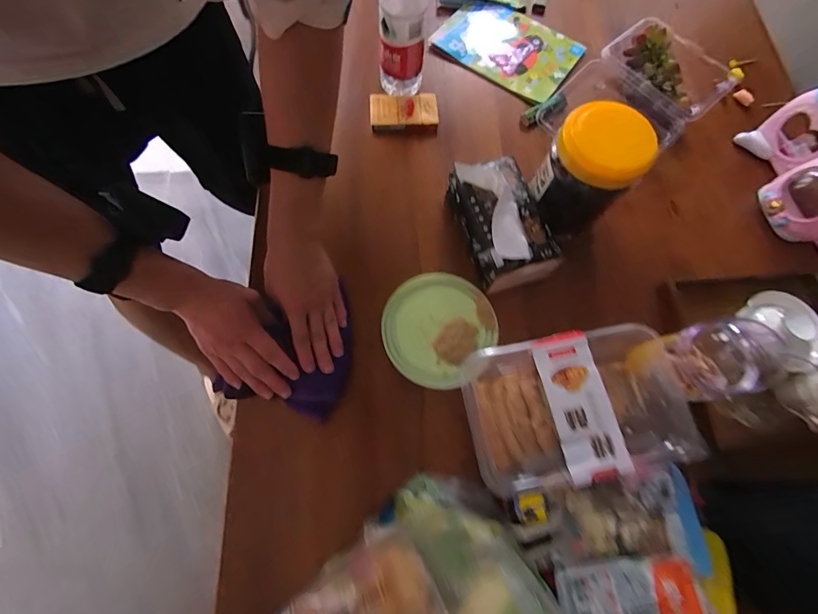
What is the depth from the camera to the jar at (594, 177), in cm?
44.9
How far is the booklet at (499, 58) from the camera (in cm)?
60.6
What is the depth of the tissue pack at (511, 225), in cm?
46.7
